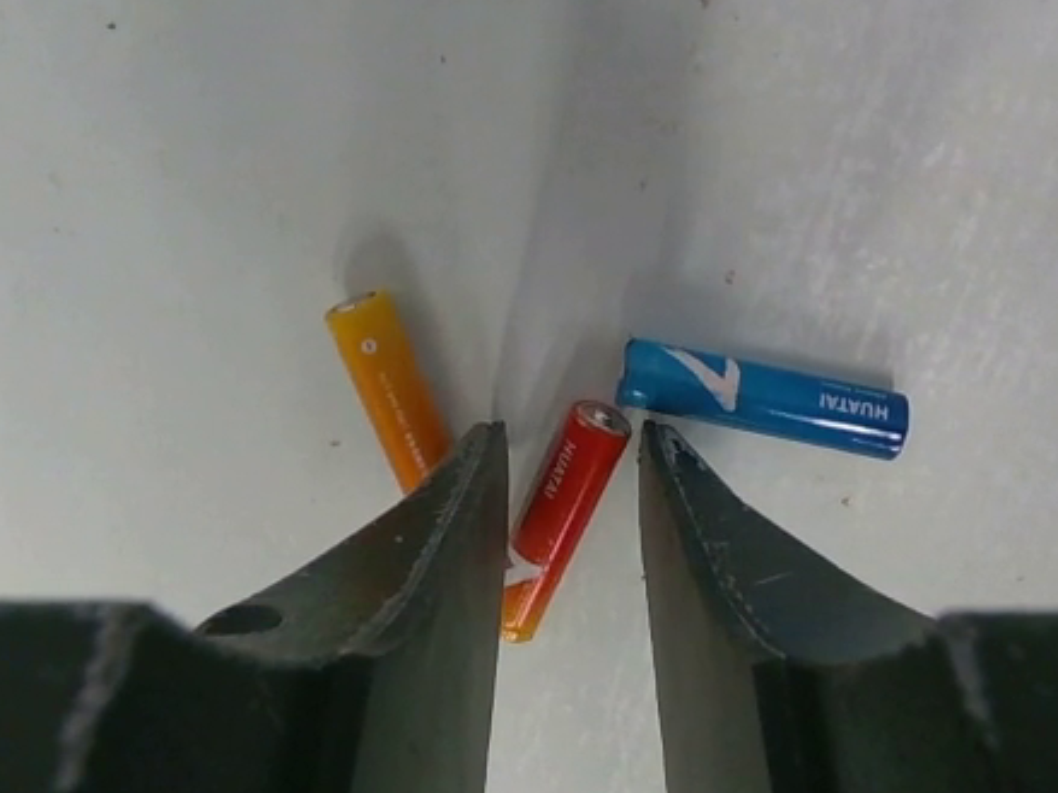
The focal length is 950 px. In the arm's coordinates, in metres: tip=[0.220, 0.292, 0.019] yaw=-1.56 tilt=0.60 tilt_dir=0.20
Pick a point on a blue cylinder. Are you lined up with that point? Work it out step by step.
Blue cylinder: at (683, 382)
Spot straight below the gripper: (571, 444)
Error right in the picture ~ 0.017 m
Error up in the picture ~ 0.014 m
Picture right, in the arm's axes = (cos(yaw), sin(yaw)) = (cos(-1.56), sin(-1.56)) = (0.011, -1.000)
Picture up, in the arm's axes = (-sin(yaw), cos(yaw)) = (1.000, 0.011)
Move = error right * picture right + error up * picture up = 0.017 * (0.011, -1.000) + 0.014 * (1.000, 0.011) = (0.014, -0.017) m
Target = tip + move = (0.220, 0.292) + (0.014, -0.017) = (0.234, 0.275) m
Distance to move = sqrt(0.014**2 + (-0.017)**2) = 0.022 m
Lined up (within 0.02 m)? 0.022 >= 0.02, so no
